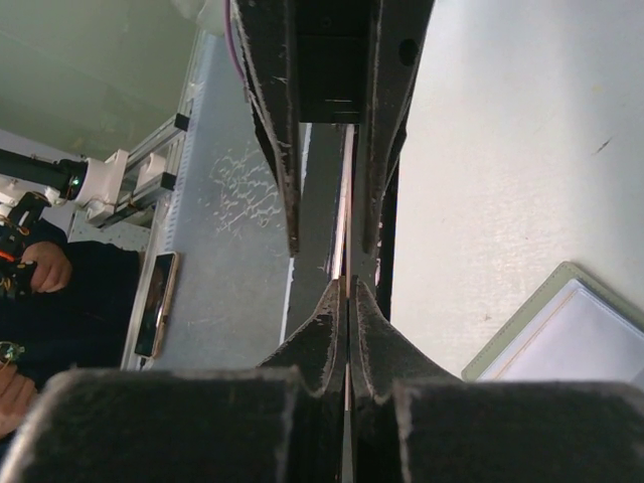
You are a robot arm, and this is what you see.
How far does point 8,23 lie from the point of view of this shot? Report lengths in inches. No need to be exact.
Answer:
Roughly 54 in from the viewpoint.
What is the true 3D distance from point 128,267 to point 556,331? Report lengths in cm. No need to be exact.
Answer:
It's about 106 cm.
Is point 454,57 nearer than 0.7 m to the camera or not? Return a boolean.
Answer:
True
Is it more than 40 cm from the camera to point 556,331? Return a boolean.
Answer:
False
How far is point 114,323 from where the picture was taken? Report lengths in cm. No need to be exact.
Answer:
Approximately 102 cm.
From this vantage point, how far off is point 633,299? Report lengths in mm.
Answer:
Depth: 228 mm.
